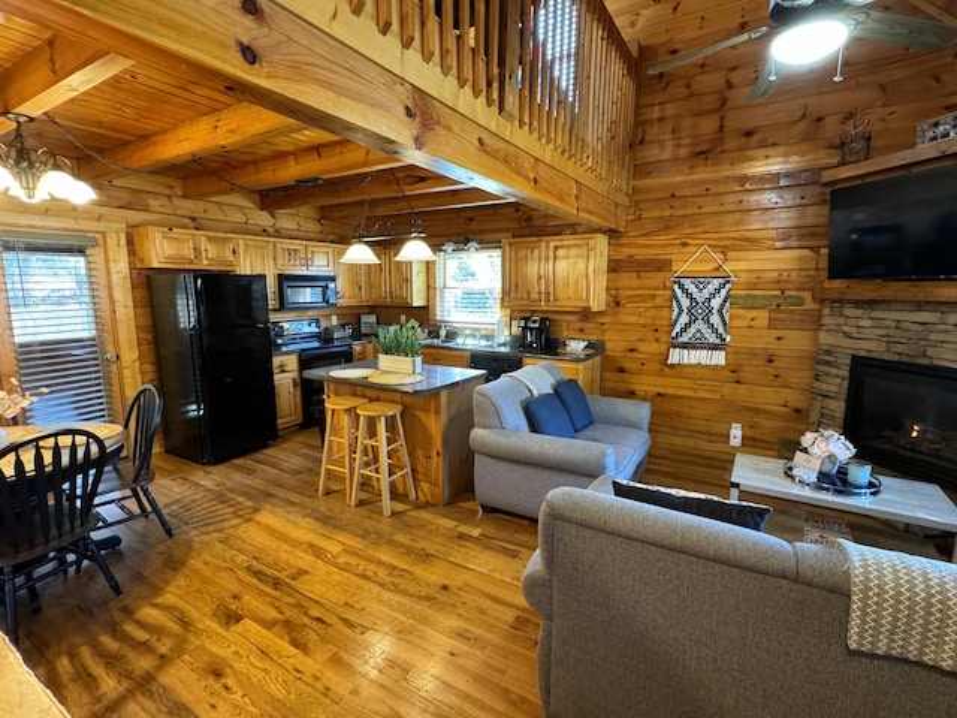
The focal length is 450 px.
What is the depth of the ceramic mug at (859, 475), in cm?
254.5
